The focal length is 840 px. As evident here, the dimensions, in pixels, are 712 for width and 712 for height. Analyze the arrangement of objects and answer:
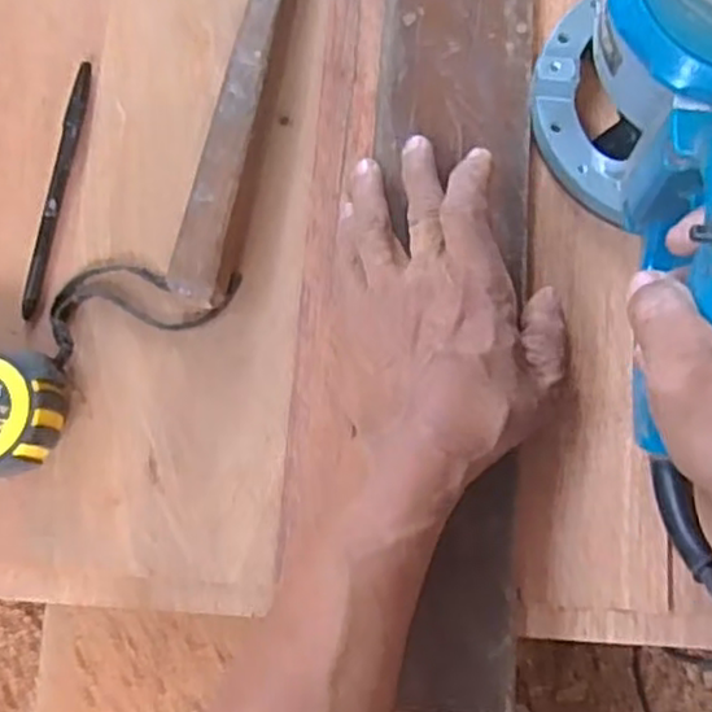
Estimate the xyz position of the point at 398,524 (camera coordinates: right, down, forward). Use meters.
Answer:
(0.018, 0.070, 0.355)

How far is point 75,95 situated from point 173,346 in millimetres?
158

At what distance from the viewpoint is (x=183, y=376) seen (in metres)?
0.452

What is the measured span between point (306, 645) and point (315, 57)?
1.041 feet

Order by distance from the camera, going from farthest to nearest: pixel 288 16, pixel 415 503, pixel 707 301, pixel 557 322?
pixel 288 16 → pixel 557 322 → pixel 415 503 → pixel 707 301

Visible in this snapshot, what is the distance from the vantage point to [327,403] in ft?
1.463

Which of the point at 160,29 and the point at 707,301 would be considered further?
the point at 160,29

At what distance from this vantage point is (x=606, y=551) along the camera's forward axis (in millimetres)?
425

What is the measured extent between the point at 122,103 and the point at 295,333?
0.553 ft

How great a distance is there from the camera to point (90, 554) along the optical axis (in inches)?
17.39

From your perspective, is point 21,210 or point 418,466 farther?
point 21,210

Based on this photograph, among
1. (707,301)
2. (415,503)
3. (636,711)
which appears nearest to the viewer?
(707,301)

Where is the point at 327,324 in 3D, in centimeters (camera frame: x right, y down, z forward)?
(-1.5, -1.7, 45.2)

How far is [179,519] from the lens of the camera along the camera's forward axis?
0.439 meters

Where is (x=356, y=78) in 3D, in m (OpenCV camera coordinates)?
(0.000, -0.159, 0.473)

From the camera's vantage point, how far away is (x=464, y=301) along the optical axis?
389 mm

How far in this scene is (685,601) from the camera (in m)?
0.422

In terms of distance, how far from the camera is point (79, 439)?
0.449 metres

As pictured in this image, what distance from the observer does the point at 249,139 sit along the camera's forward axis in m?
0.445

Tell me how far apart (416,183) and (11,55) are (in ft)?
0.834

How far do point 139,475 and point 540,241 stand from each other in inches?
9.69

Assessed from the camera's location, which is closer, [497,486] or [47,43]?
[497,486]

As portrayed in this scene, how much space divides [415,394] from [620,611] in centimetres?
15.6
